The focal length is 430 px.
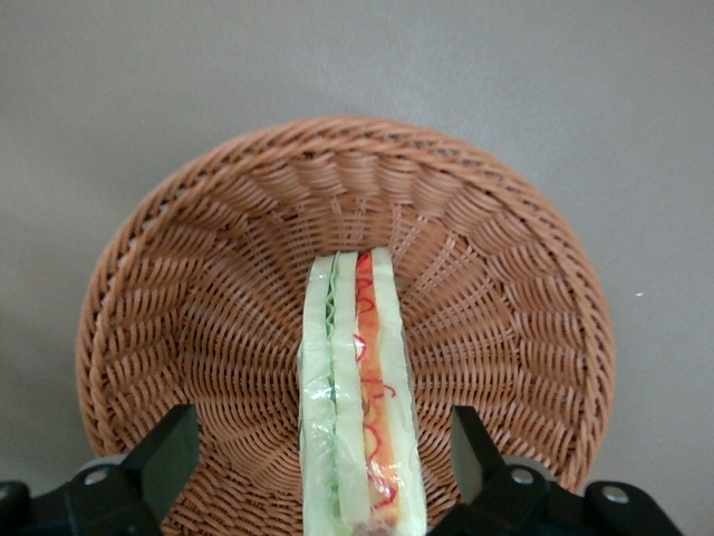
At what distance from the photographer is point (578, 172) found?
258 millimetres

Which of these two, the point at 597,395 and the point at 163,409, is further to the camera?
the point at 163,409

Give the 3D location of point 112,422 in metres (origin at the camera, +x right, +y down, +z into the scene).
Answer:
(-0.143, 0.086, 0.248)

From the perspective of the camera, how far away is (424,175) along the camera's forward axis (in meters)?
0.22

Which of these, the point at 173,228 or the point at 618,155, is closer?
the point at 173,228

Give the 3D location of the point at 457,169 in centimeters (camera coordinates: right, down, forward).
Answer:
(4.7, -5.0, 20.7)

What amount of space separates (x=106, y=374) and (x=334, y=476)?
5.80 inches

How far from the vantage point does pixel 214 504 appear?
28.0 cm

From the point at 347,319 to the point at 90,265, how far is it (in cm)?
17.7

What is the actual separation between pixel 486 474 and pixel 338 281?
14.4 centimetres

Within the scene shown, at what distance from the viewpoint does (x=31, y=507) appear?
101mm

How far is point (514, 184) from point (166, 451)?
7.23 inches

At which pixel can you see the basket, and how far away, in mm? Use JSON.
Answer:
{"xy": [223, 223], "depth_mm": 250}

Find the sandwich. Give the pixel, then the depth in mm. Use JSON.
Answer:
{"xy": [357, 391], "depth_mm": 199}

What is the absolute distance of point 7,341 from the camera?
289 millimetres

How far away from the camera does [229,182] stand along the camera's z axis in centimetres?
21.9

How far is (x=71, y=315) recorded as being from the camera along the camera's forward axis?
28.5 centimetres

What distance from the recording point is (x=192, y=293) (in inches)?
10.53

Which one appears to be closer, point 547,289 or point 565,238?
point 565,238
